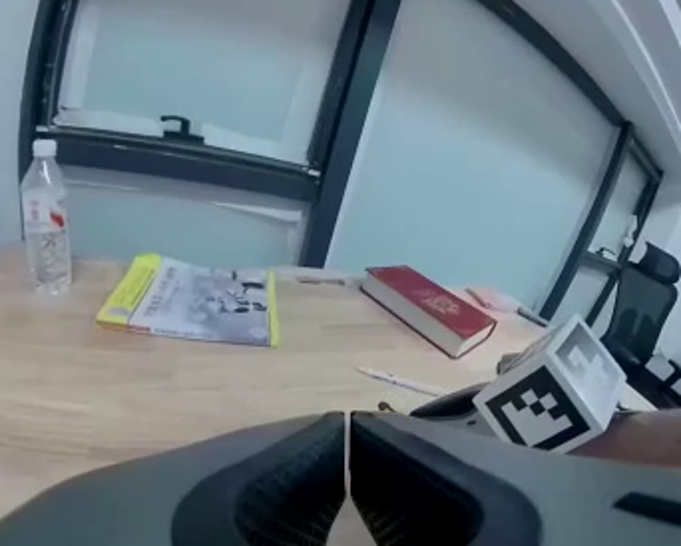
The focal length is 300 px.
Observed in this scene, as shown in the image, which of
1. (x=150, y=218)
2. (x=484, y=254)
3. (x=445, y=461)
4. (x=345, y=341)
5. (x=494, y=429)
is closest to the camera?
(x=445, y=461)

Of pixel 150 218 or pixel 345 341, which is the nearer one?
pixel 345 341

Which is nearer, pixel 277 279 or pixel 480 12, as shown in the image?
pixel 277 279

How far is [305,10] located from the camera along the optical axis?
2.373 ft

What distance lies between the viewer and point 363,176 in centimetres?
105.5

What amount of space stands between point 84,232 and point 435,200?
4.283 ft

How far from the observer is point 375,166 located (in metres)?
1.052

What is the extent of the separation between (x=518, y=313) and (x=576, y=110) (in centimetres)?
129.1

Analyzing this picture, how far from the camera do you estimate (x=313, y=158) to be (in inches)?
36.22

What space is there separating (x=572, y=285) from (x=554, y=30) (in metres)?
1.751

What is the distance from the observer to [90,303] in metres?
0.383

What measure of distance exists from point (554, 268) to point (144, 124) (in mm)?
2278

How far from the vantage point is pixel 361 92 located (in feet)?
2.657

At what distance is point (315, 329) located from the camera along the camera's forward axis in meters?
0.508

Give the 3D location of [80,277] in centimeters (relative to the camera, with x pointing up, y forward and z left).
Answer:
(-1.1, 42.3, 44.7)

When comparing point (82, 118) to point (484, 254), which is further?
point (484, 254)

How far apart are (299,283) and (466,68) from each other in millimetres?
1055

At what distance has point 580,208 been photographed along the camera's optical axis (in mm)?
1580

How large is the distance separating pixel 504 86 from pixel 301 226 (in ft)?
3.432

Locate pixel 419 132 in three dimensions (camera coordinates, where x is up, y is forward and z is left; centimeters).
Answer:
(52.9, 104.2, -29.5)

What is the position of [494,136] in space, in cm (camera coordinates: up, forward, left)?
(59.5, 115.0, -67.3)

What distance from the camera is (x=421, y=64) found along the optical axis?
920mm

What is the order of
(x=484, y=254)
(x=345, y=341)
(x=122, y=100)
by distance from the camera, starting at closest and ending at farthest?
(x=345, y=341)
(x=122, y=100)
(x=484, y=254)
